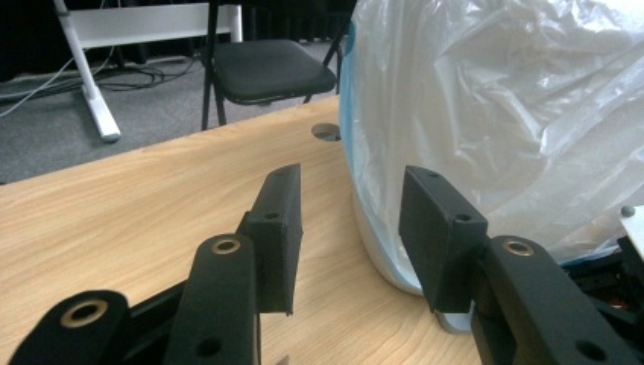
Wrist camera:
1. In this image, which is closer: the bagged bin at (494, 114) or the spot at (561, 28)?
Between the bagged bin at (494, 114) and the spot at (561, 28), the one that comes first in depth is the spot at (561, 28).
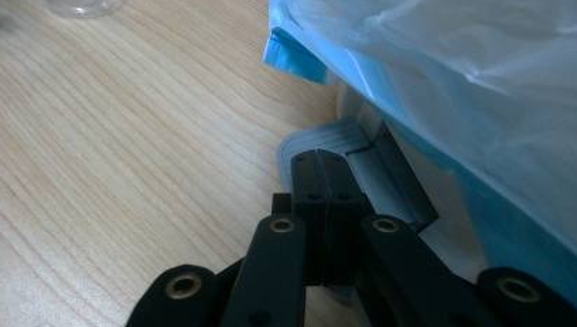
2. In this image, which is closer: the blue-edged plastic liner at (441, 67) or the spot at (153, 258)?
Between the blue-edged plastic liner at (441, 67) and the spot at (153, 258), the one that comes first in depth is the blue-edged plastic liner at (441, 67).
